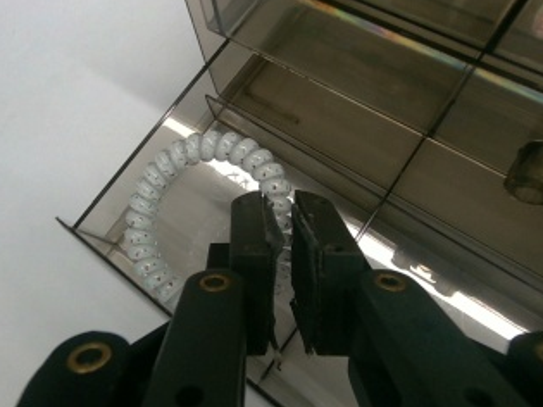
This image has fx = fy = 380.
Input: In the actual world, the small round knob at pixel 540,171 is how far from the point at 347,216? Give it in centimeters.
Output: ~6.4 cm
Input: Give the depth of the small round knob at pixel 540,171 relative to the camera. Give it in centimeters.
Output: ~8.3 cm
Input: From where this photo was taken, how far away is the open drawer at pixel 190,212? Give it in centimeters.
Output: ~13.8 cm
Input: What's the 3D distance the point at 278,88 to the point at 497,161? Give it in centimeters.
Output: ~8.8 cm
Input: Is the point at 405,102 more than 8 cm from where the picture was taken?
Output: yes
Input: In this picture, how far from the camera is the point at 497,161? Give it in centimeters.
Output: ~9.6 cm
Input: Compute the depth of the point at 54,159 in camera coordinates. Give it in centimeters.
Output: ~15.6 cm
